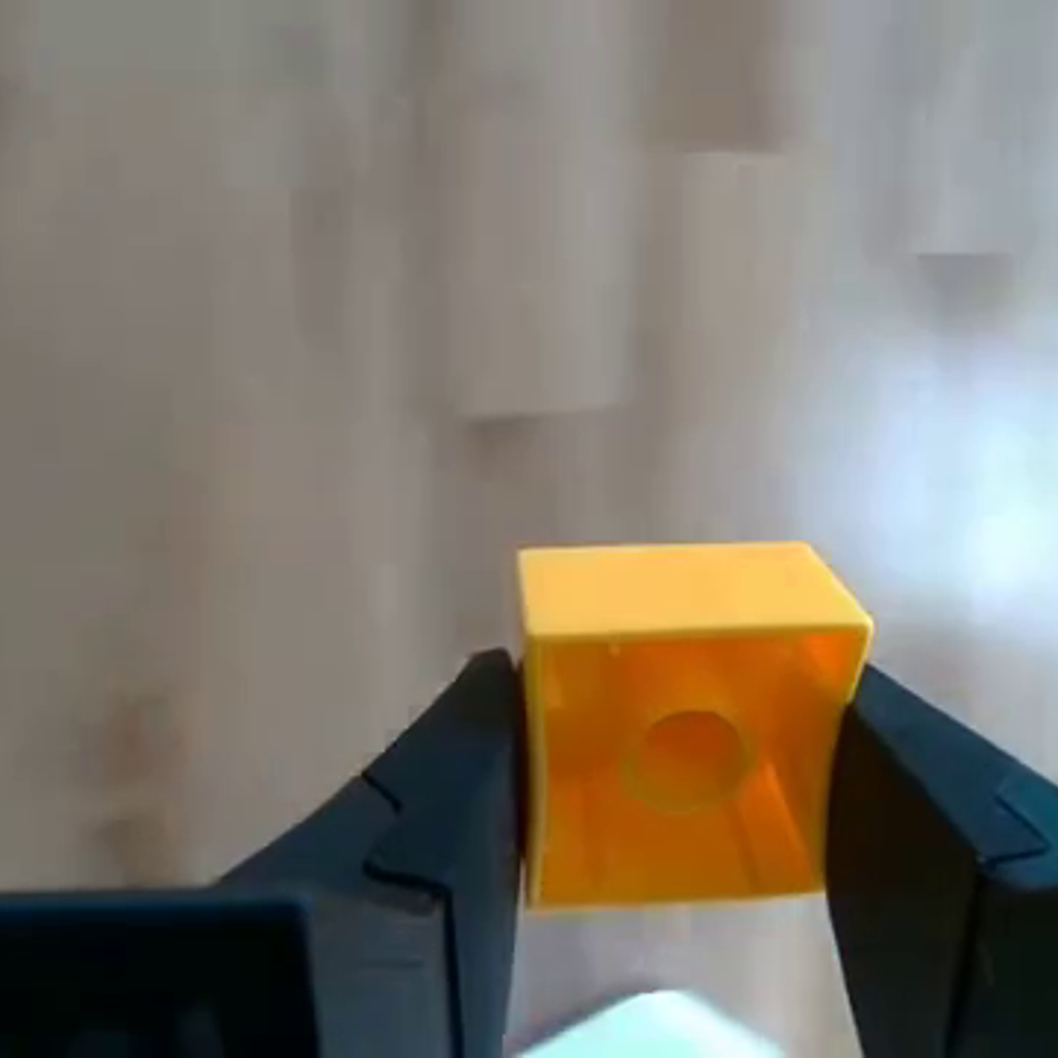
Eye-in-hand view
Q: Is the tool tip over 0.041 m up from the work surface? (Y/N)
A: Y
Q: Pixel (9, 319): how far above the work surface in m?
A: 0.000 m
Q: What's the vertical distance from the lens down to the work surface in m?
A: 0.152 m
